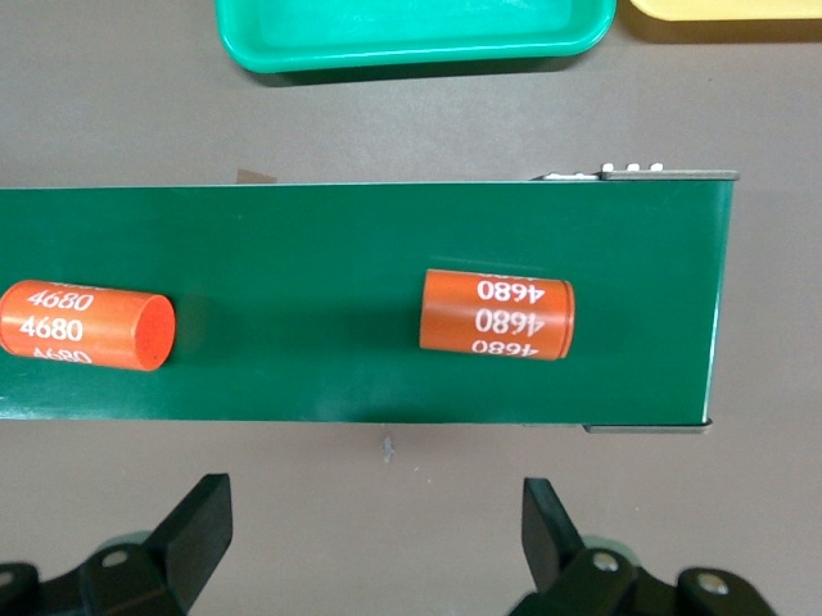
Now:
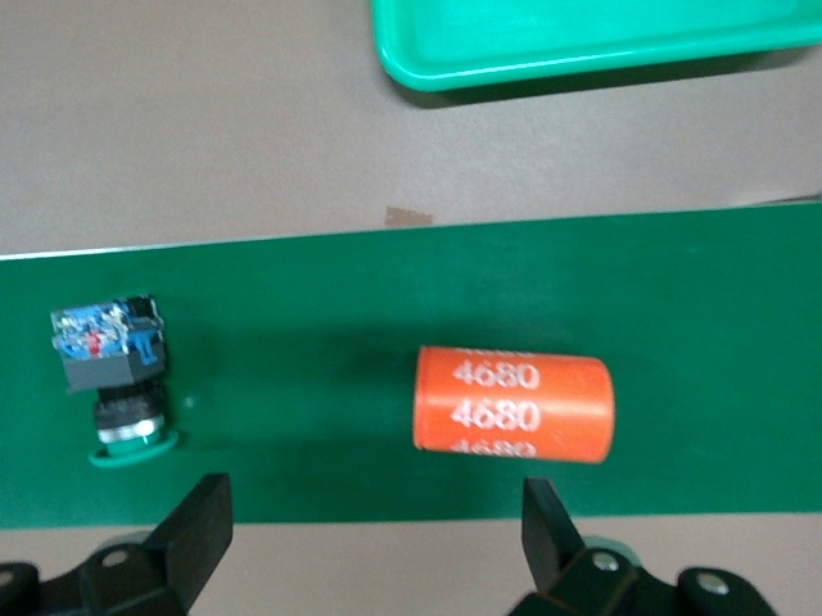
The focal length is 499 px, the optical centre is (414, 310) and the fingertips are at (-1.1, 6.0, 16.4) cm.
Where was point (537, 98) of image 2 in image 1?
[361, 83]
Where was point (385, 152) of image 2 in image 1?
[236, 121]
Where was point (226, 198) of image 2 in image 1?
[101, 152]
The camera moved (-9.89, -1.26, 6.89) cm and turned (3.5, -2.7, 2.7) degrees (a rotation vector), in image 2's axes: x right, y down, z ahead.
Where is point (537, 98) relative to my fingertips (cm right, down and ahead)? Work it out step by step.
Match in image 1: (361, 83)
Lens distortion: small
Corrected for the turn = (361, 83) rotated by (-3.5, 2.7, -2.7) degrees = (376, 122)
Disparity in x = 376 − 537 = -161 px
Pixels from centre = 376 − 414 = -38 px
Depth = (focal length × move right − pixels from centre × move ahead) ÷ disparity = (499 × (-9.89) − (-38) × 6.89) ÷ (-161) = (-4935.11 − (-261.82)) ÷ (-161) = -4673.29 ÷ (-161) = 29.0 cm
Right of the camera = (x − centre x) × depth ÷ focal length = (537 − 414) × 29.0 ÷ 499 = 7.1 cm
Down from the camera = (y − centre y) × depth ÷ focal length = (98 − 310) × 29.0 ÷ 499 = -12.3 cm
From the fingertips = (right, down, depth) − fingertips = (7.1, -12.3, 29.0) − (-1.1, 6.0, 16.4) = (8.2, -18.3, 12.6) cm
Would closing now pinch that exact spot? no
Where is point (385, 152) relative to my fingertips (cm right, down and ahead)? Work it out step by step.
Match in image 1: (236, 121)
Lens distortion: small
Corrected for the turn = (236, 121) rotated by (-3.5, 2.7, -2.7) degrees = (258, 165)
Disparity in x = 258 − 385 = -127 px
Pixels from centre = 258 − 414 = -156 px
Depth = (focal length × move right − pixels from centre × move ahead) ÷ disparity = (499 × (-9.89) − (-156) × 6.89) ÷ (-127) = (-4935.11 − (-1074.84)) ÷ (-127) = -3860.27 ÷ (-127) = 30.4 cm
Right of the camera = (x − centre x) × depth ÷ focal length = (385 − 414) × 30.4 ÷ 499 = -1.8 cm
Down from the camera = (y − centre y) × depth ÷ focal length = (152 − 310) × 30.4 ÷ 499 = -9.6 cm
From the fingertips = (right, down, depth) − fingertips = (-1.8, -9.6, 30.4) − (-1.1, 6.0, 16.4) = (-0.7, -15.6, 14.0) cm
Would closing now pinch that exact spot? no
